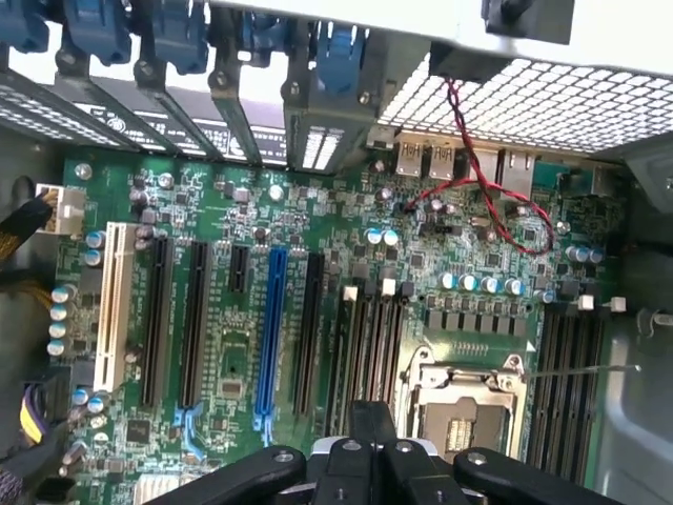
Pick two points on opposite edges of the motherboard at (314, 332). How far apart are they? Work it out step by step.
Actual size ≈ 27.3 cm
Opposite edges: (51, 326), (541, 338)
Size in the image = √((541 − 51)² + (338 − 326)²) = 490 px
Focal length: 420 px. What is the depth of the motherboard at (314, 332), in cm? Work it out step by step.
Depth = focal length × actual size ÷ size in the image = 420 × 27.3 ÷ 490 = 23.4 cm
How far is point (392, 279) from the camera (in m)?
0.23
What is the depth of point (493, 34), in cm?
8.2
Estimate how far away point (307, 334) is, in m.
0.23
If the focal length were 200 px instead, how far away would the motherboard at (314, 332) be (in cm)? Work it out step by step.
Depth = focal length × actual size ÷ size in the image = 200 × 27.3 ÷ 490 = 11.1 cm
